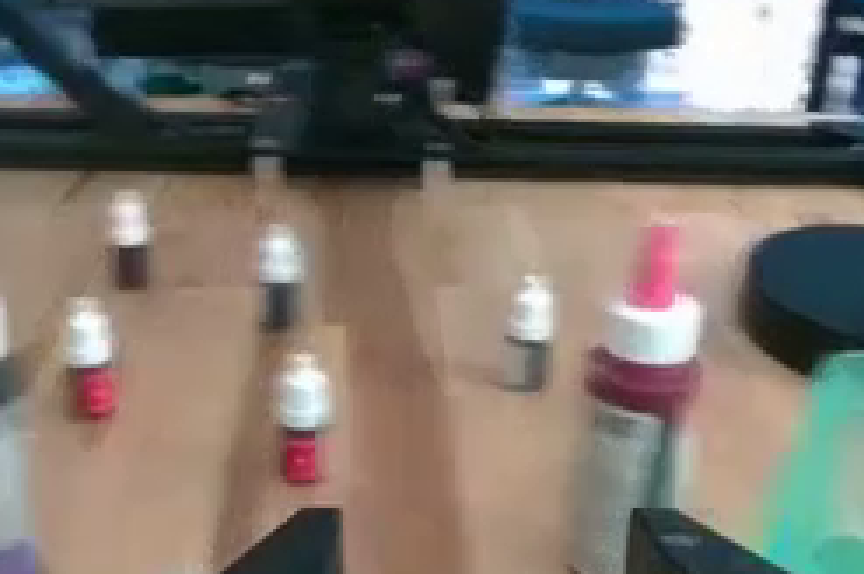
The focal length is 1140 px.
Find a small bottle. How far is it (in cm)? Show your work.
Position in the image: (655, 320)
Endpoints: (592, 400), (683, 411)
Apparent size = √((683 − 592)² + (411 − 400)²) = 92 px
Actual size ≈ 2.7 cm
Distance = focal length × actual size ÷ apparent size = 1140 × 2.7 ÷ 92 = 33.5 cm
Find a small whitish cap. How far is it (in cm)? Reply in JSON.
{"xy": [306, 386], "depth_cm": 40.6}
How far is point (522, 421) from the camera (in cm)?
46.3
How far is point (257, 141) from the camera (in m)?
0.71
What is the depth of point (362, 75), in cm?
71.1
